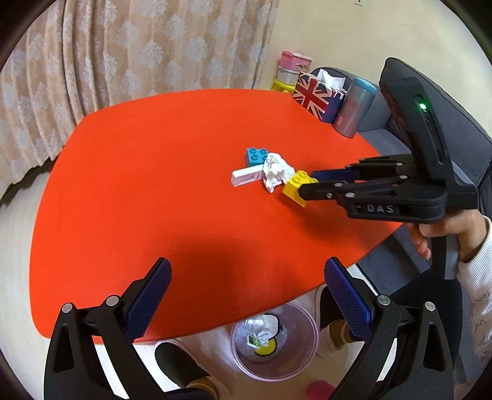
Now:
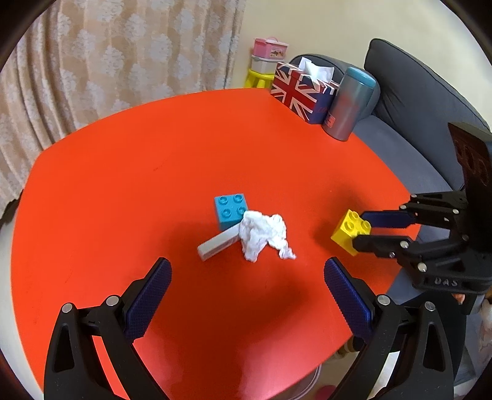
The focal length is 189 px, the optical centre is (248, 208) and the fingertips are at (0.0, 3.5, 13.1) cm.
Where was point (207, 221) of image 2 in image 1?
[239, 164]
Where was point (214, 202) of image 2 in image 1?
[246, 151]
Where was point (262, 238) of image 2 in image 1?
[279, 169]
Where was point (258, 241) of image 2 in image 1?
[276, 171]
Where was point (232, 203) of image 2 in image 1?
[259, 153]
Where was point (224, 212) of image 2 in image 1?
[253, 156]
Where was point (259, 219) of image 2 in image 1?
[279, 157]
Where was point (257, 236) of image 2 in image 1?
[276, 167]
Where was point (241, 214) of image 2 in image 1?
[265, 158]
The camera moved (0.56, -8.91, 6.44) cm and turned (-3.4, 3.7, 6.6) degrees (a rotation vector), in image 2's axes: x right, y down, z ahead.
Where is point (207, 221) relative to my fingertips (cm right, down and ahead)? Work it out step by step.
Same point in image 1: (239, 164)
Lens distortion: small
Without the rotation = (239, 164) rotated by (3.4, -3.7, -6.6) degrees = (221, 154)
Disparity in y = 154 - 221 = -67 px
Pixels from centre = 154 - 208 = -54 px
Depth = (focal length · move down - pixels from centre · move ahead) / disparity = (189 · (-8.91) - (-54) · 6.44) / (-67) = (-1683.99 - (-347.76)) / (-67) = -1336.23 / (-67) = 19.9 cm
Right of the camera = (x - centre x) · depth / focal length = (207 - 248) · 19.9 / 189 = -4.3 cm
Down from the camera = (y - centre y) · depth / focal length = (221 - 208) · 19.9 / 189 = 1.4 cm
Offset = (right, down, depth) - fingertips = (-4.3, 1.4, 19.9) - (0.0, 3.5, 13.1) = (-4.3, -2.1, 6.8) cm
Is that point where the fingertips would close? no
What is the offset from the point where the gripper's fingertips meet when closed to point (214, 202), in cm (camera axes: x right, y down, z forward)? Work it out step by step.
Same point in image 1: (246, 151)
Lens distortion: small
Without the rotation = (246, 151) rotated by (3.4, -3.7, -6.6) degrees = (226, 140)
Disparity in y = 140 - 202 = -62 px
Pixels from centre = 140 - 208 = -68 px
Depth = (focal length · move down - pixels from centre · move ahead) / disparity = (189 · (-8.91) - (-68) · 6.44) / (-62) = (-1683.99 - (-437.92)) / (-62) = -1246.07 / (-62) = 20.1 cm
Right of the camera = (x - centre x) · depth / focal length = (214 - 248) · 20.1 / 189 = -3.6 cm
Down from the camera = (y - centre y) · depth / focal length = (202 - 208) · 20.1 / 189 = -0.6 cm
Offset = (right, down, depth) - fingertips = (-3.6, -0.6, 20.1) - (0.0, 3.5, 13.1) = (-3.6, -4.1, 7.0) cm
Is that point where the fingertips would close? no
